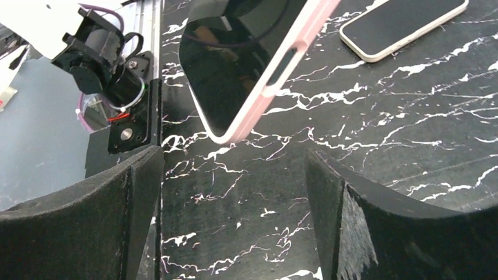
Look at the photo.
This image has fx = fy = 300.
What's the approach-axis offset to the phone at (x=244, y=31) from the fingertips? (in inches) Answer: About 0.8 inches
